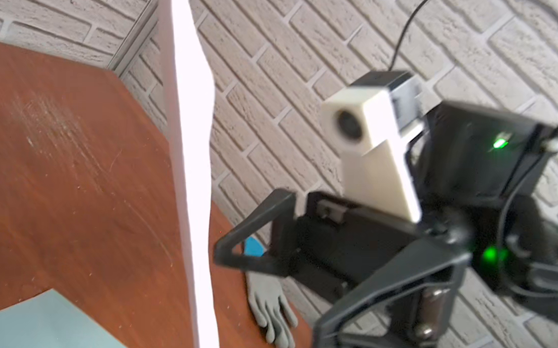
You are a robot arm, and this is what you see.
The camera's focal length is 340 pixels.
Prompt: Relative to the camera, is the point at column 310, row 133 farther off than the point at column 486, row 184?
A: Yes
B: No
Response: A

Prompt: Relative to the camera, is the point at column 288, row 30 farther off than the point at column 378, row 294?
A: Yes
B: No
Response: A

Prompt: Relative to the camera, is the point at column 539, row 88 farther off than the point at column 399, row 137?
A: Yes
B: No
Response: A

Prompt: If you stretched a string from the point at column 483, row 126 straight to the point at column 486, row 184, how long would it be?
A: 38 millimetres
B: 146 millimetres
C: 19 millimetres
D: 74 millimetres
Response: A

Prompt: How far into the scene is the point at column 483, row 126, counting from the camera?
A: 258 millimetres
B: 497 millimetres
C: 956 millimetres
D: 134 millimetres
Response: A

